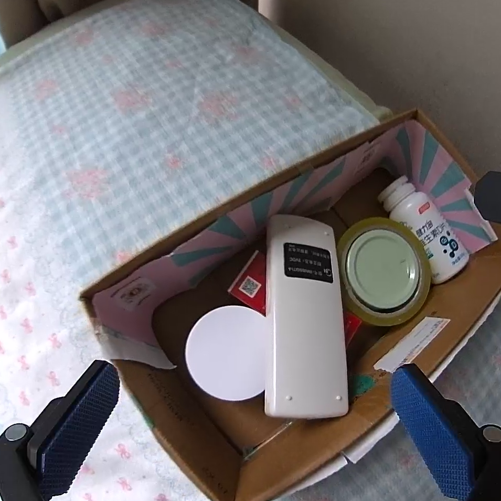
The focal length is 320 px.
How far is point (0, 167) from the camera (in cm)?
29.9
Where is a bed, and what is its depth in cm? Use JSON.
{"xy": [130, 125], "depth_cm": 32.2}
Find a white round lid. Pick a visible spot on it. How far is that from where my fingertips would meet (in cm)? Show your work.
Where the fingertips would meet: at (255, 358), depth ≈ 13.1 cm
White round lid: at (227, 353), depth ≈ 22.3 cm
Ahead = object depth - fingertip depth = 22.3 - 13.1 = 9.2 cm
Right of the fingertips ≈ -2.0 cm
Down from the fingertips ≈ 2.1 cm
Distance = √(ahead² + right² + down²) = √(9.2² + (-2.0)² + 2.1²) = 9.6 cm
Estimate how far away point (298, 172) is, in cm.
21.9
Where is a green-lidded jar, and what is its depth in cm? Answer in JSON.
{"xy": [385, 270], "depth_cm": 26.4}
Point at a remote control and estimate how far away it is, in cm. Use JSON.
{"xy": [305, 319], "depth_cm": 22.0}
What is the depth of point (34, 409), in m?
0.247
